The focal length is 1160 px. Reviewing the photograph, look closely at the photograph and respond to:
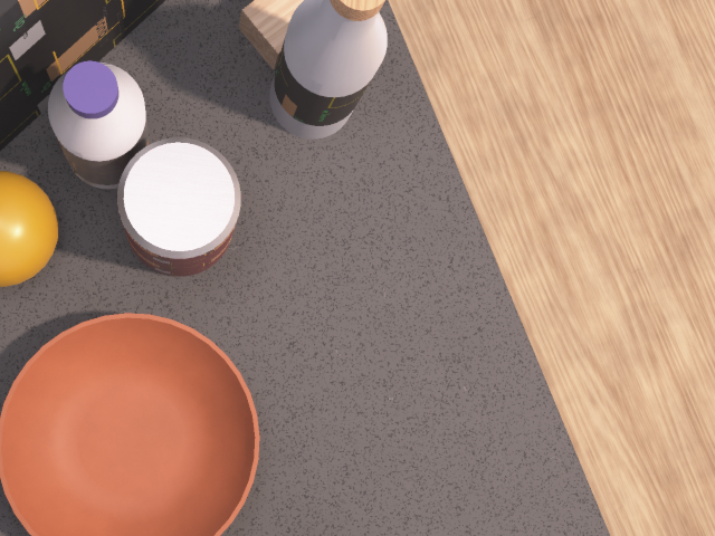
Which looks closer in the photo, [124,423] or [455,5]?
[124,423]

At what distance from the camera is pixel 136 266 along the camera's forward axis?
79.2cm

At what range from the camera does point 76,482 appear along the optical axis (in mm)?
766

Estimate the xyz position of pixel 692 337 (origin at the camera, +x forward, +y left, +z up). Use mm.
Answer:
(1560, -445, -93)

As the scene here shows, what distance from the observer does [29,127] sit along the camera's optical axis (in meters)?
0.79

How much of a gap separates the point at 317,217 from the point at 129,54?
0.572ft

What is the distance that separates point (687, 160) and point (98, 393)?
104.8cm

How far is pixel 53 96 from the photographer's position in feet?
2.23

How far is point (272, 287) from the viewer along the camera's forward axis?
31.69 inches

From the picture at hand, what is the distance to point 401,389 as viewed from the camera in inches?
31.91

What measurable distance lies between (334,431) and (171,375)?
0.12 meters

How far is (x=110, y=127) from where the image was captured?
67.0cm

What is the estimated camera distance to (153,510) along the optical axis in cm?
77.0

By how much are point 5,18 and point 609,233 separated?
1.09 m

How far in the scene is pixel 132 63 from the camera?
808 millimetres

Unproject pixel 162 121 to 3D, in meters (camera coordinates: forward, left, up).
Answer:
(0.806, 0.136, 0.102)

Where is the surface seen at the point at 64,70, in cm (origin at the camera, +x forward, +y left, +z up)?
(75.8, 19.3, 12.9)

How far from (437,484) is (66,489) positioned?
25.1 centimetres

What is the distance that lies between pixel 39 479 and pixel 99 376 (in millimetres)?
77
